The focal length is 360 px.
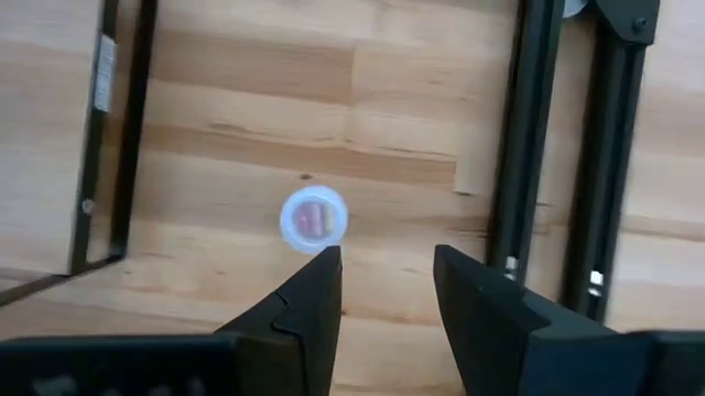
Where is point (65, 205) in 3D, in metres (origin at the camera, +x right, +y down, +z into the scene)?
(-0.147, 0.003, 0.177)

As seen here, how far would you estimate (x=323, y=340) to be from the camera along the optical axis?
0.07 metres

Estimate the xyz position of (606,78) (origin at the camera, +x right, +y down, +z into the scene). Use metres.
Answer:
(0.159, -0.077, 0.227)

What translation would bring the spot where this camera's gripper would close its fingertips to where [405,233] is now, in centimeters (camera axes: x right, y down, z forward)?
(2.0, 0.5, 12.4)

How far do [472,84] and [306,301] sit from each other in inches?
8.17

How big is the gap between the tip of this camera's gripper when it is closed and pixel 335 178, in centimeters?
12.7

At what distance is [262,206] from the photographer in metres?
0.23

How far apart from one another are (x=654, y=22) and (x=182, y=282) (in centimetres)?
34.1

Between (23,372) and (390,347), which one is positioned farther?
(390,347)

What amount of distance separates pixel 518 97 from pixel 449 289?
0.575 ft

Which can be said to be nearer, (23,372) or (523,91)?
(23,372)

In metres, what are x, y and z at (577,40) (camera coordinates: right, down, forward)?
(0.143, -0.104, 0.230)

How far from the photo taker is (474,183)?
235 mm

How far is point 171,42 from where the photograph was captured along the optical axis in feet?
0.73

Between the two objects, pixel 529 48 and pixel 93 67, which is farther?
pixel 529 48

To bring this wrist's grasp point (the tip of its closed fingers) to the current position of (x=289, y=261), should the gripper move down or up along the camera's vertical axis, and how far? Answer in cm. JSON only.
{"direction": "down", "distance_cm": 2.2}

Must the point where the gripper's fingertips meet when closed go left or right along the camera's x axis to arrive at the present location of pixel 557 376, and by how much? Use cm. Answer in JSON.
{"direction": "right", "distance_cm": 1.8}

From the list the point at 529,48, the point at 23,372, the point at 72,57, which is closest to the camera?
the point at 23,372

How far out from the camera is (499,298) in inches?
2.75

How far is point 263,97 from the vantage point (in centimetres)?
22.6

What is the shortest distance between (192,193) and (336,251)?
0.16 metres

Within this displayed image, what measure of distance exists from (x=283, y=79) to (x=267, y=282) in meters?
0.13

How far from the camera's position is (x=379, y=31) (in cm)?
22.9

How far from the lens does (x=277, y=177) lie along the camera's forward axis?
22.8 centimetres

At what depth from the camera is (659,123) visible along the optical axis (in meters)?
0.23

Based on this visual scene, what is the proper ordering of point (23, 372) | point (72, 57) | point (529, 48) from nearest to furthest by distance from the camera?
point (23, 372), point (72, 57), point (529, 48)

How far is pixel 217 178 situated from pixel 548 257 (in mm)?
222
